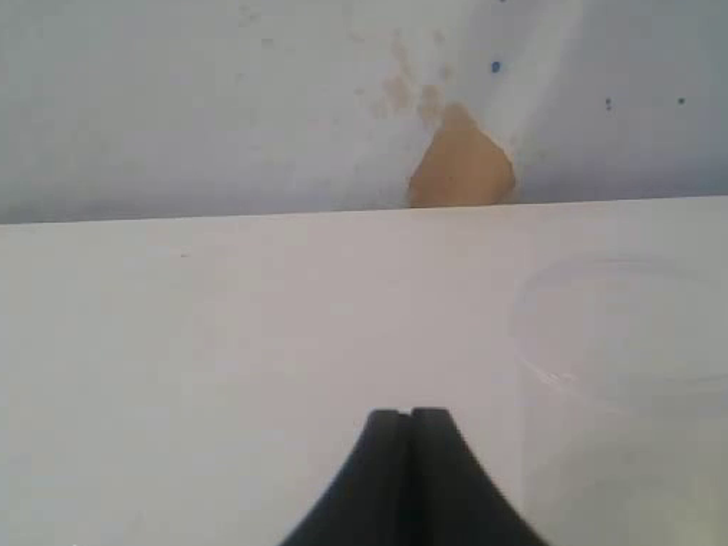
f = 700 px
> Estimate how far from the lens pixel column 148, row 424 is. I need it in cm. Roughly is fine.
About 43 centimeters.
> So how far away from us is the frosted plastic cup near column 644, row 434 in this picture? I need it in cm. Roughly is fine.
About 24 centimeters.
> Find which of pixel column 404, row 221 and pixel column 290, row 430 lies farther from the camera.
Pixel column 404, row 221.
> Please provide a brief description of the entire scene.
A pale, largely bare surface fills most of the view, with a pale, translucent, cup-like vessel at the right that is partly cut off by the edge of the image. Dark gripper fingers extend upward from the bottom edge. Behind the surface is a whitish wall marked by a brown patch and a few small dark spots.
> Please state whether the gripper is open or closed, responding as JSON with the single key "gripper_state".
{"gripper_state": "closed"}
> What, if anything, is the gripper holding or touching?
Nothing visible.
